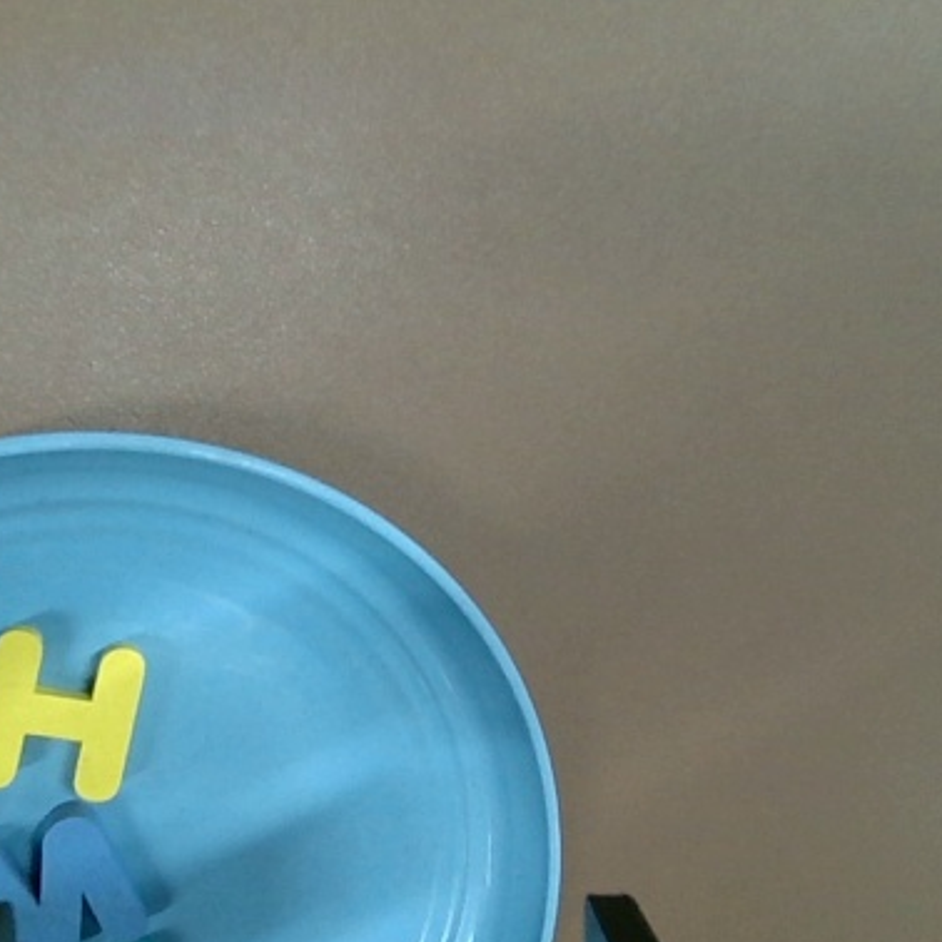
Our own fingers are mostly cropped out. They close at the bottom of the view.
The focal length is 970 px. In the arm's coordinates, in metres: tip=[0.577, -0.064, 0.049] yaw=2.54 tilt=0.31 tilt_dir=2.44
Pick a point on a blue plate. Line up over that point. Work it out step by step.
Blue plate: at (330, 823)
Spot straight below the gripper: (245, 802)
Offset right in the picture ≈ 0.019 m
Offset up in the picture ≈ -0.008 m
Picture right, in the arm's axes = (cos(yaw), sin(yaw)) = (cos(2.54), sin(2.54)) = (-0.824, 0.566)
Picture up, in the arm's axes = (-sin(yaw), cos(yaw)) = (-0.566, -0.824)
Move = offset right × picture right + offset up × picture up = 0.019 × (-0.824, 0.566) + (-0.008) × (-0.566, -0.824) = (-0.011, 0.017) m
Target = tip + move = (0.577, -0.064) + (-0.011, 0.017) = (0.566, -0.047) m
Length of the move = √((-0.011)² + 0.017²) = 0.02025 m
Already lined up (within 0.02 m)? 0.02025 ≥ 0.02, so no
